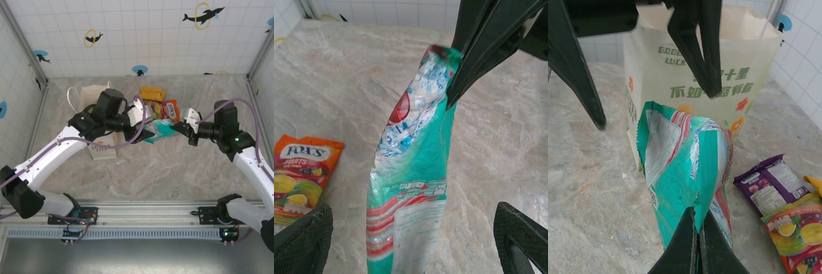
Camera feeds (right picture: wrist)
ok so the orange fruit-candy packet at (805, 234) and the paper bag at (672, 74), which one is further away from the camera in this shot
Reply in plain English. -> The orange fruit-candy packet.
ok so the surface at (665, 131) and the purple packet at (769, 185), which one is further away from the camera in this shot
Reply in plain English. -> The purple packet at (769, 185).
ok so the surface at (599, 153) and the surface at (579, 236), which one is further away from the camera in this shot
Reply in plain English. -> The surface at (599, 153).
